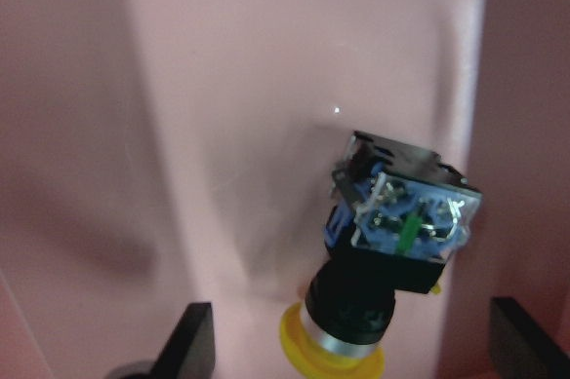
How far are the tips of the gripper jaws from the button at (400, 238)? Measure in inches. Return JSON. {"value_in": 1.8}
